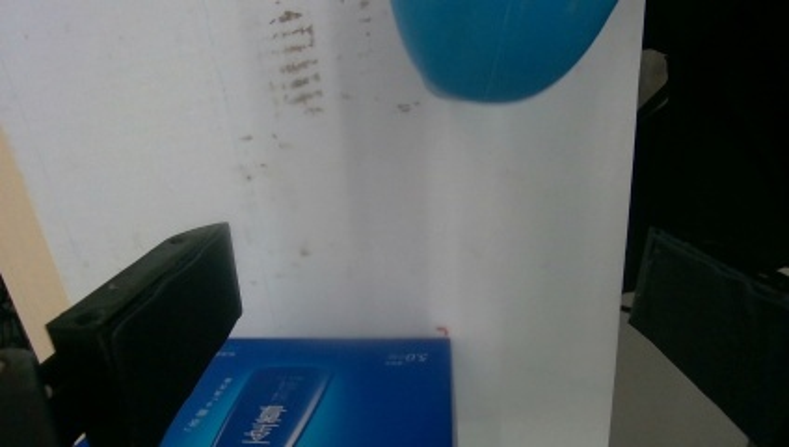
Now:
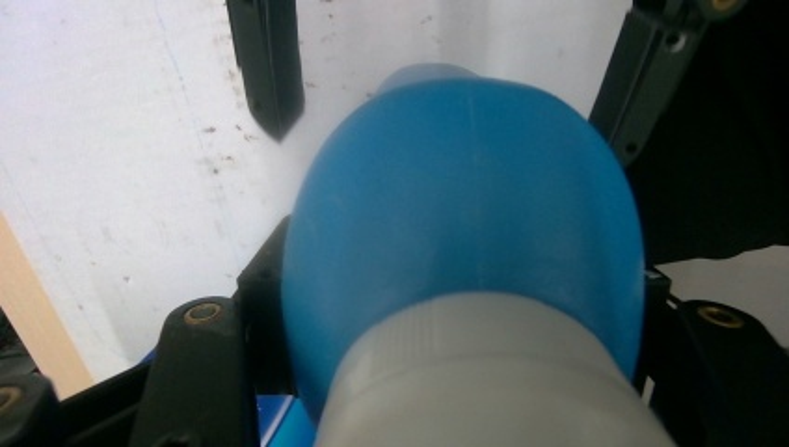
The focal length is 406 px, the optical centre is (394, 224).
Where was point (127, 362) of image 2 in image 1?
hidden
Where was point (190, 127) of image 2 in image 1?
[229, 135]
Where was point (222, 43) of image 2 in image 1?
[266, 58]
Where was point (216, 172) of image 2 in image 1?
[249, 179]
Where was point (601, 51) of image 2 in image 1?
[615, 67]
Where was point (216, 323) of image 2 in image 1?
moved
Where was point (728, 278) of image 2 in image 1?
hidden
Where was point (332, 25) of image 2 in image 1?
[368, 42]
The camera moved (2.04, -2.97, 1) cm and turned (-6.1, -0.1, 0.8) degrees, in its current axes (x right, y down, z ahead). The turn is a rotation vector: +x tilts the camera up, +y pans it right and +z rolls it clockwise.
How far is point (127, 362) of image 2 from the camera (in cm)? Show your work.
Match in image 1: hidden, so can't triangulate
Estimated depth ≈ 41.1 cm
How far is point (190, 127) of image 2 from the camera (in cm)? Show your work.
Match in image 1: (229, 135)
Lens distortion: small
Corrected for the turn = (229, 135) rotated by (6.1, 0.1, -0.8) degrees = (223, 91)
Parallax in y = 91 − 127 = -36 px
Pixels from centre = 91 − 224 = -133 px
Depth = (focal length × move down − pixels from centre × move ahead) ÷ parallax = (406 × (-2.97) − (-133) × 1) ÷ (-36) = (-1205.82 − (-133)) ÷ (-36) = -1072.82 ÷ (-36) = 29.8 cm
